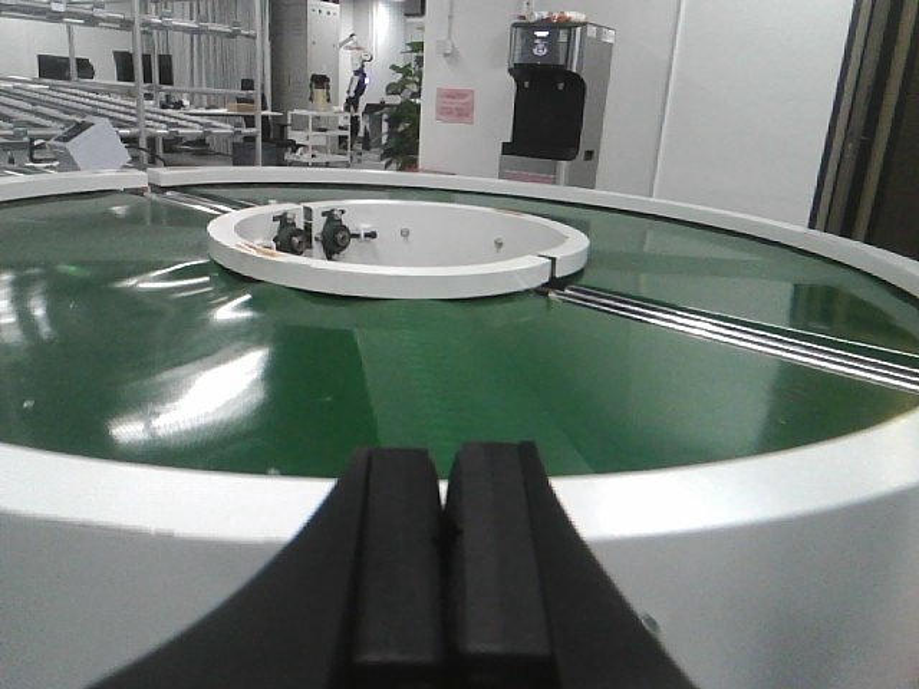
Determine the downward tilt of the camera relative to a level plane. 20°.
